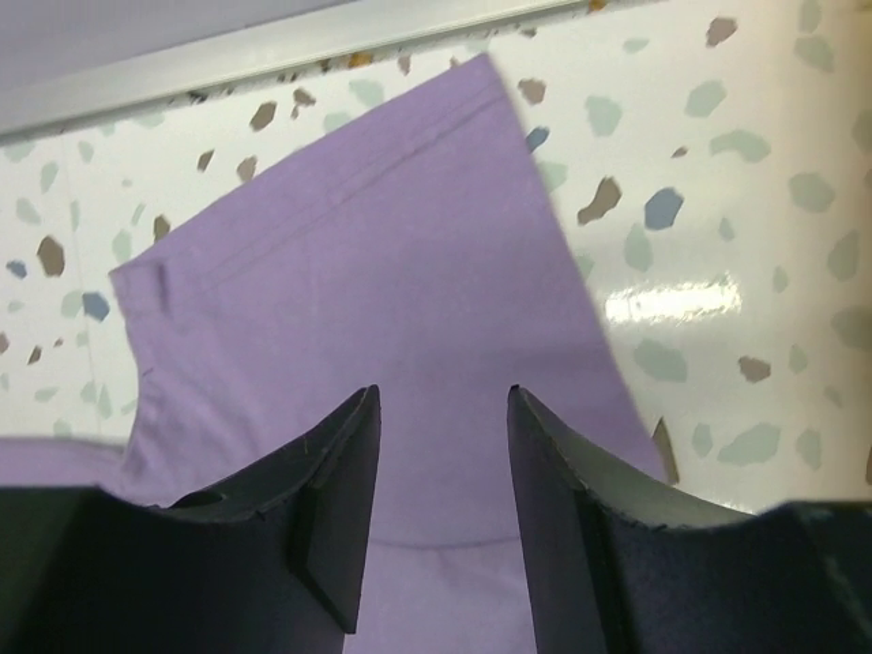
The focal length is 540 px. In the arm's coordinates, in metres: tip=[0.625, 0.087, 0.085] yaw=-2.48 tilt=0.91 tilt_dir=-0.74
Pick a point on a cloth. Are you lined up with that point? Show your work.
Cloth: at (395, 258)
Spot straight below the gripper: (476, 383)
Offset right in the picture ≈ -0.032 m
Offset up in the picture ≈ 0.049 m
Picture right, in the arm's axes = (cos(yaw), sin(yaw)) = (cos(-2.48), sin(-2.48)) = (-0.789, -0.614)
Picture up, in the arm's axes = (-sin(yaw), cos(yaw)) = (0.614, -0.789)
Move = offset right × picture right + offset up × picture up = -0.032 × (-0.789, -0.614) + 0.049 × (0.614, -0.789) = (0.055, -0.019) m
Goal = tip + move = (0.625, 0.087) + (0.055, -0.019) = (0.680, 0.068) m
Length of the move = √(0.055² + (-0.019)²) = 0.058 m
Lined up (within 0.02 m)? 0.058 ≥ 0.02, so no
